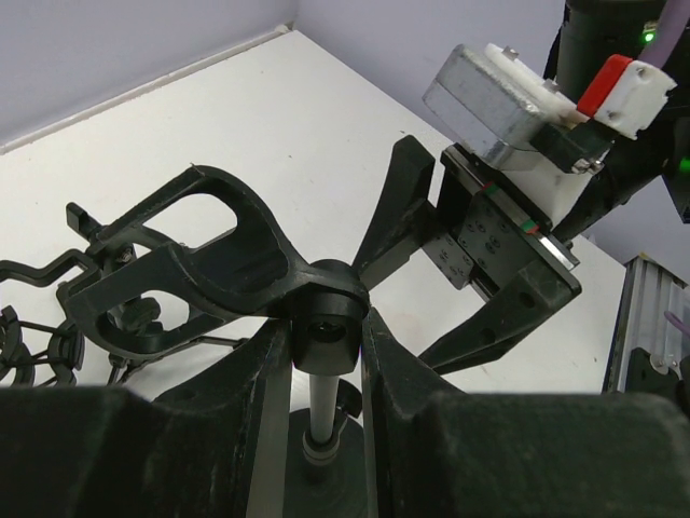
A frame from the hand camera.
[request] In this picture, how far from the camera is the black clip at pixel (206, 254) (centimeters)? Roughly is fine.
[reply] 11 centimeters
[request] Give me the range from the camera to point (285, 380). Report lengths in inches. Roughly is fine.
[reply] 4 inches
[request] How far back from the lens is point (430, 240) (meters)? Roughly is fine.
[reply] 0.26 meters
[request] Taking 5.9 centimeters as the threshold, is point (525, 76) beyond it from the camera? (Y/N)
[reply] Y
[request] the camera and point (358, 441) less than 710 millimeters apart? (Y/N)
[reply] Y
